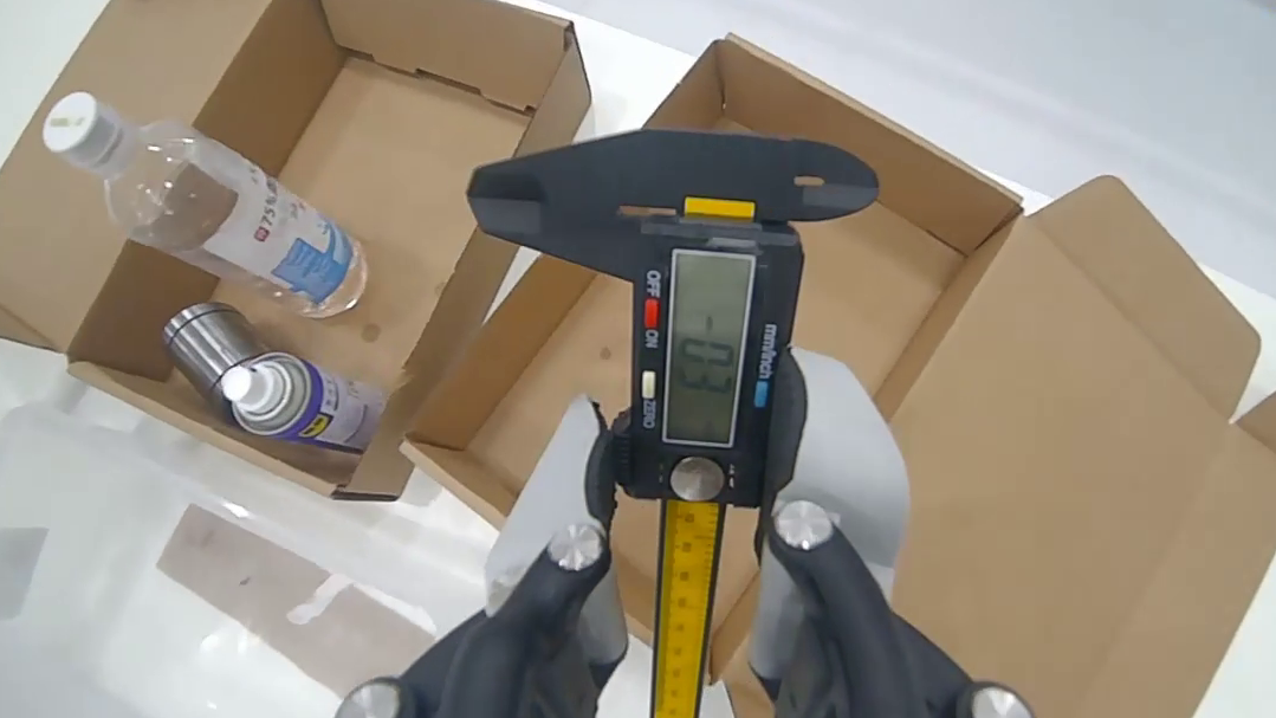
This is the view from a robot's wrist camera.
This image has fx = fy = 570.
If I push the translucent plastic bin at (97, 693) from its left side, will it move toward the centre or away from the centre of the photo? Toward the centre.
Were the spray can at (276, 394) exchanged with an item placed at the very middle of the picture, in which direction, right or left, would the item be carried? Left.
